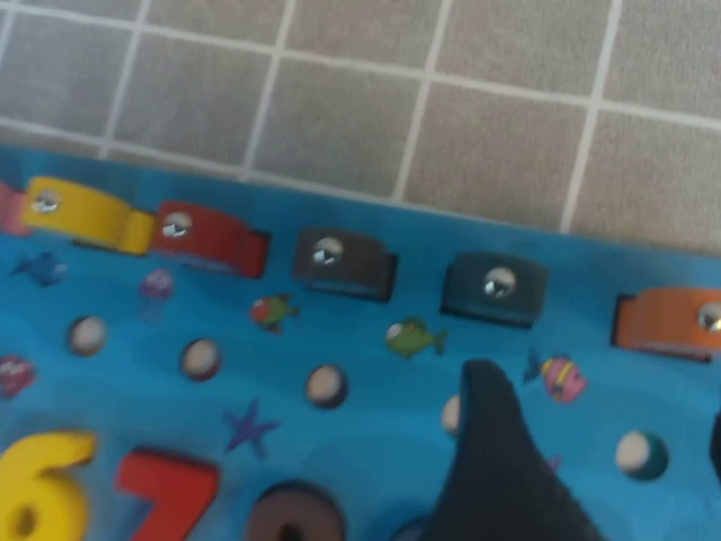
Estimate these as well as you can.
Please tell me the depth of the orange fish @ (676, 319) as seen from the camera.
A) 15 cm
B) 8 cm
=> A)
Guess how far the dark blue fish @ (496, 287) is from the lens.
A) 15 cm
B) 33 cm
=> A)
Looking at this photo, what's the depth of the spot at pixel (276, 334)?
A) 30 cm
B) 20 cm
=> B)
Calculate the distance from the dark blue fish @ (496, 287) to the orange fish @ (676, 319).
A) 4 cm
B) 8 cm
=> A)
